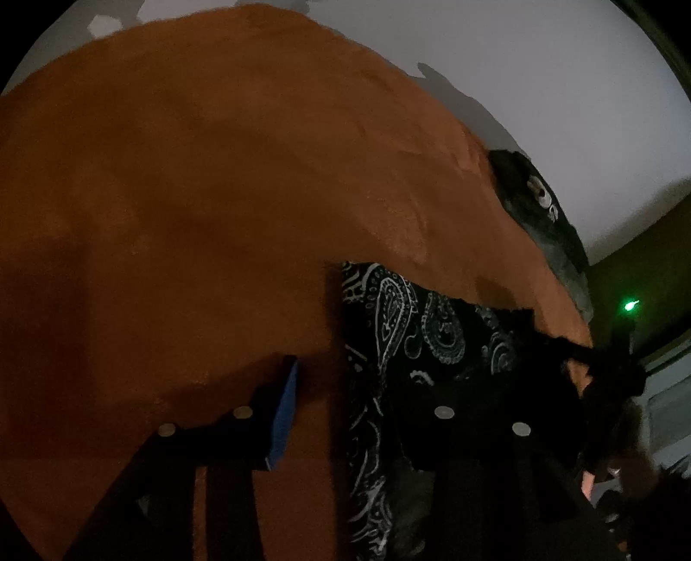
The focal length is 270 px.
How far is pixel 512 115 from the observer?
25.41 inches

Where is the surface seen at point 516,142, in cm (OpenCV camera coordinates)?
(64.5, -56.1, 72.0)

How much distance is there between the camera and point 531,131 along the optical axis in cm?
66.0

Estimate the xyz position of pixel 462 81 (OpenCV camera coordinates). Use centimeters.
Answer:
(40.3, -71.3, 61.7)

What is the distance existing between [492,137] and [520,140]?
116mm

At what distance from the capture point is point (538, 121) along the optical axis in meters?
0.615

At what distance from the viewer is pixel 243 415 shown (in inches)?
2.81

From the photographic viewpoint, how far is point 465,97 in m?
0.660

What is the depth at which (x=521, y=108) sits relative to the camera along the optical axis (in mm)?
609

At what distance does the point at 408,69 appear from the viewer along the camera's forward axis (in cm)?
63.8

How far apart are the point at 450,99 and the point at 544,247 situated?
597mm

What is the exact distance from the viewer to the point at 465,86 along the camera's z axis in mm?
629

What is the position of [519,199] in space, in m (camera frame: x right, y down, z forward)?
(0.388, -0.205, 0.466)

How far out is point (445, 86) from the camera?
0.653 metres

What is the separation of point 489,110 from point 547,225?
509 mm
